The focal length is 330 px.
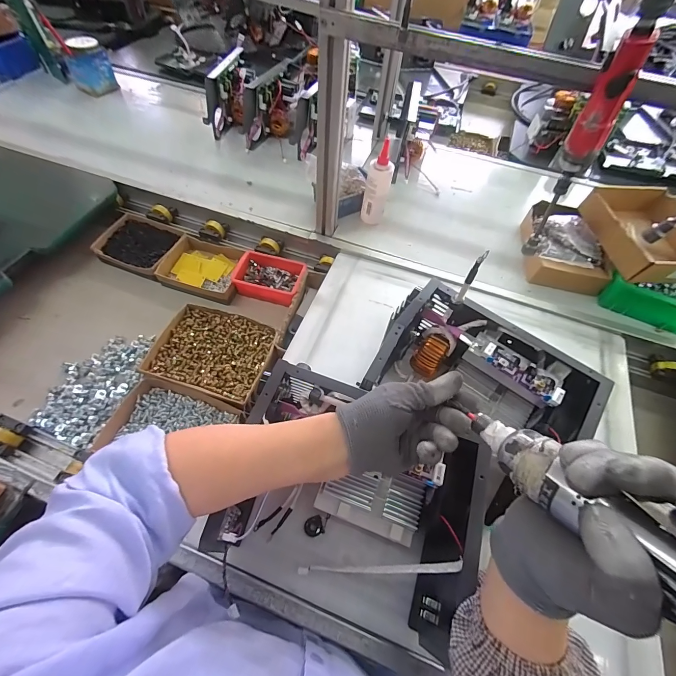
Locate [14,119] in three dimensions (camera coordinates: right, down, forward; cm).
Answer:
(-99.1, -66.6, 101.0)

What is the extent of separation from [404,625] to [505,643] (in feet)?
0.625

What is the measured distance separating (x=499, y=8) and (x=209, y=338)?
1.759m

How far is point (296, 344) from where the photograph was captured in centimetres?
60.7

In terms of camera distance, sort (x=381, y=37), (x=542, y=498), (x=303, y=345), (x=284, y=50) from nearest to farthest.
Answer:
(x=542, y=498)
(x=381, y=37)
(x=303, y=345)
(x=284, y=50)

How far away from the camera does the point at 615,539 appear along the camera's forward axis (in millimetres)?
170

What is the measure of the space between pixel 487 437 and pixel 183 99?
4.656ft

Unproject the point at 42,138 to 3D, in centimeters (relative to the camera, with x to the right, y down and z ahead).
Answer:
(-91.5, -61.4, 102.0)

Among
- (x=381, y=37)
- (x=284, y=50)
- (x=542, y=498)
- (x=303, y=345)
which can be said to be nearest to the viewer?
(x=542, y=498)

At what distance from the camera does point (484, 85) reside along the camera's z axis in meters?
1.294

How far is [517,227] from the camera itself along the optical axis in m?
0.813

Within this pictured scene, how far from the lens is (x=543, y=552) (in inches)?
8.14

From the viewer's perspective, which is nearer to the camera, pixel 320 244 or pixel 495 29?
pixel 320 244

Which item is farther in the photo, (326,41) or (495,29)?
(495,29)

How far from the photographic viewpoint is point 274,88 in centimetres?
87.7

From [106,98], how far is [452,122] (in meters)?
1.111

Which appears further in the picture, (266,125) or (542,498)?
(266,125)

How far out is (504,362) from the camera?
1.445 feet

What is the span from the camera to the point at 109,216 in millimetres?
786

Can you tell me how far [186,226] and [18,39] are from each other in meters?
1.008

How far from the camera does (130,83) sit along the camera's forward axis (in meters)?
1.108

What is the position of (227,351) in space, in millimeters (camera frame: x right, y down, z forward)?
(-214, 27, 638)
